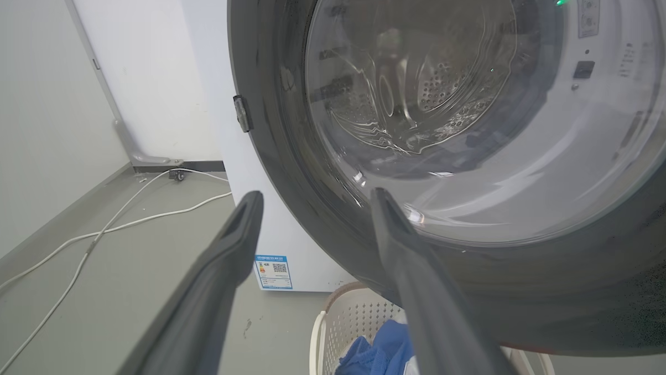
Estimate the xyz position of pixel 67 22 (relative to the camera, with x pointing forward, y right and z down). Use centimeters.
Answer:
(79.5, -86.1, -53.1)

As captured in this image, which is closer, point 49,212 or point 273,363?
point 273,363

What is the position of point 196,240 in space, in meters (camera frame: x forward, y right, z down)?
(0.816, -0.414, 0.159)

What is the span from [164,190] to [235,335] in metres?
0.726

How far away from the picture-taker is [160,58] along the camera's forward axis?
89.0cm

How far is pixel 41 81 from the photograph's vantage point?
735mm

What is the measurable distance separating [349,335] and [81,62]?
118.5cm

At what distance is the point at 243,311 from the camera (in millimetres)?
610

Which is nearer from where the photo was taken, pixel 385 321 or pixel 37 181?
pixel 385 321

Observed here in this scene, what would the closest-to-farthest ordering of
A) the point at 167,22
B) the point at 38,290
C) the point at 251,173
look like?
the point at 251,173, the point at 38,290, the point at 167,22

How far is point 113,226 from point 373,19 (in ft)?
3.351

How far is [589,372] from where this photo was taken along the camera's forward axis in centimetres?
47.2

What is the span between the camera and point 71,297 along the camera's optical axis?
660 mm

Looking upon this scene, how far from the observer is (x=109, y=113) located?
3.247 ft

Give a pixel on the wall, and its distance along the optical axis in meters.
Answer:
[33, 97], 0.717 meters

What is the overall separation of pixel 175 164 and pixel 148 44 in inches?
17.79

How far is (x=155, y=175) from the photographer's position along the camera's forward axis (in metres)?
1.126

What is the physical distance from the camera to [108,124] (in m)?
0.987
